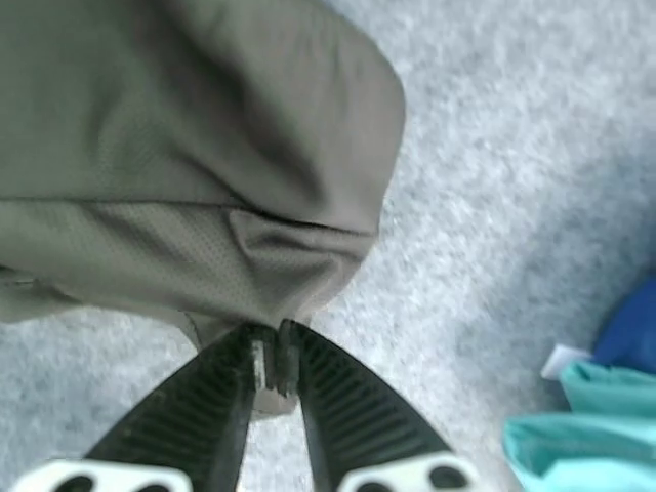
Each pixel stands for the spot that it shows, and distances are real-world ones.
Input: Estimate the distance that separates the spot at pixel <611, 315> and the spot at pixel <164, 170>. Answer in a sentence.
Output: The spot at pixel <164, 170> lies at a distance from the spot at pixel <611, 315> of about 6.0 in.
Input: The spot at pixel <195, 434> or the spot at pixel <440, 107>: which one is farther away from the camera? Answer in a sentence.
Output: Of the spot at pixel <195, 434> and the spot at pixel <440, 107>, the one sitting further away is the spot at pixel <440, 107>.
Input: Please report the distance between the lens and the spot at pixel <416, 242>. Answer in a sentence.
Output: From the look of it, the spot at pixel <416, 242> is 5.8 in from the camera.
Input: What's the camera's distance to the spot at pixel <611, 315>? Answer in a sentence.
Output: The estimated depth of the spot at pixel <611, 315> from the camera is 6.3 in.
Input: distance between the spot at pixel <416, 242> and the spot at pixel <608, 169>? Answer in a sentence.
Output: A straight line from the spot at pixel <416, 242> to the spot at pixel <608, 169> would be 2.4 in long.
Input: Please tell me the depth of the spot at pixel <164, 170> as seen from the camera. Answer in a sentence.
Output: From where the picture was taken, the spot at pixel <164, 170> is about 5.1 in away.
Input: What is the depth value of the spot at pixel <415, 435>? Answer in a sentence.
Output: The spot at pixel <415, 435> lies at roughly 3.3 in from the camera.
Input: Range to the spot at pixel <608, 169>? Use a full sentence.
Output: The distance from the camera to the spot at pixel <608, 169> comes out to 5.5 in.
